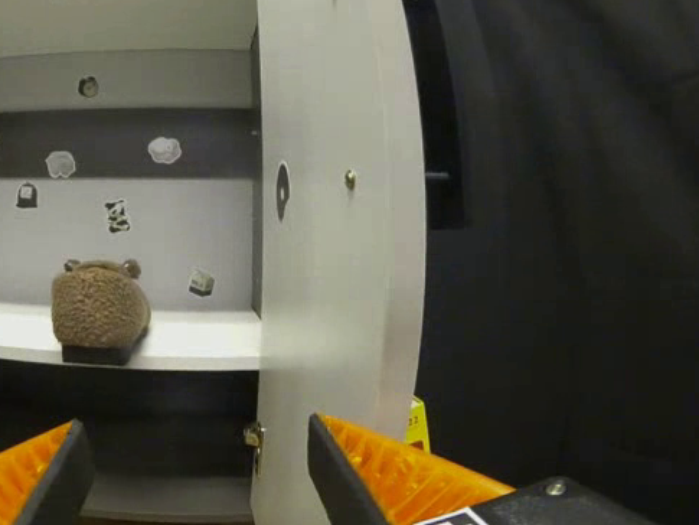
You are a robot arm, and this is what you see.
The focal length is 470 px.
Estimate the distance that separates the point at 397,61 and the shelved slipper at 100,309. about 11.3 inches
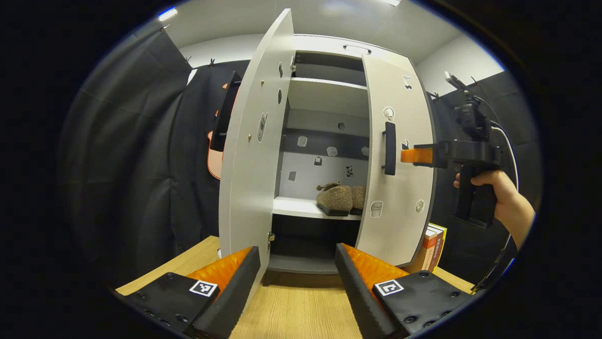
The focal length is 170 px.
Estimate the distance that separates the point at 256,256 and the point at 269,87. about 10.5 inches
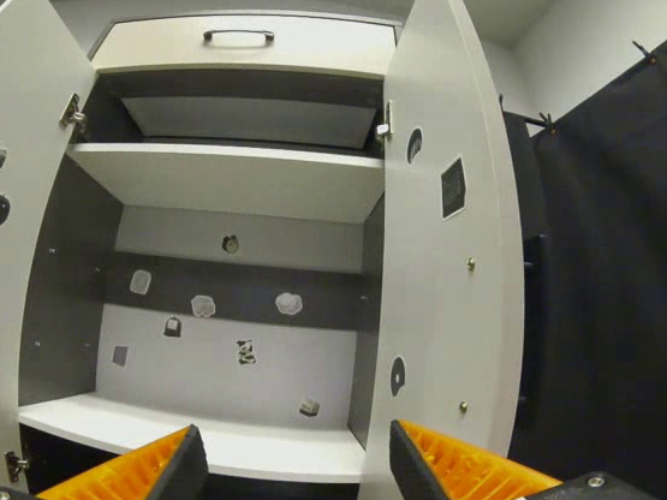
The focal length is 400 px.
Estimate the distance that separates the point at 338,150 and the point at 273,385. about 21.5 inches
